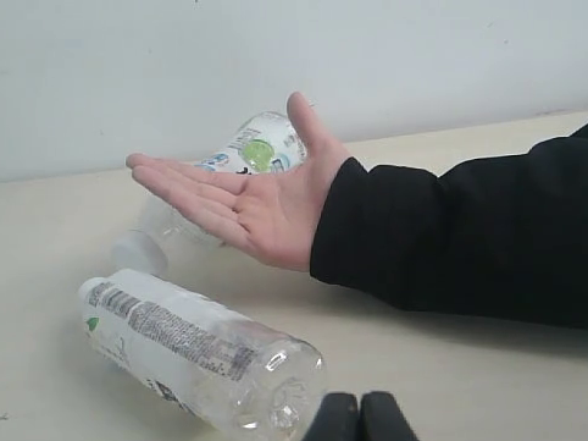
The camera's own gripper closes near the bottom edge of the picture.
So is the bottle near (250, 379) left of the fingers, or right of them? Answer in a sentence. Answer: The side of the gripper that the bottle near (250, 379) is on is the left.
Sideways distance, fingertips to the label near (150, 324) (inches)? Answer in a sentence. Answer: Seen from the wrist camera, the label near (150, 324) is offset from the fingertips by 4.5 in left.
How far forward until the jaws are level with the bottle near (250, 379) (inches)? Answer in a sentence. Answer: The fingertips would draw even with the bottle near (250, 379) after a forward move of 6.1 in.
tcp to the label near (150, 324) along the approach axis, how far
(in inches) Answer in a sentence. Answer: The approach-axis offset between the TCP and the label near (150, 324) is 8.3 in.
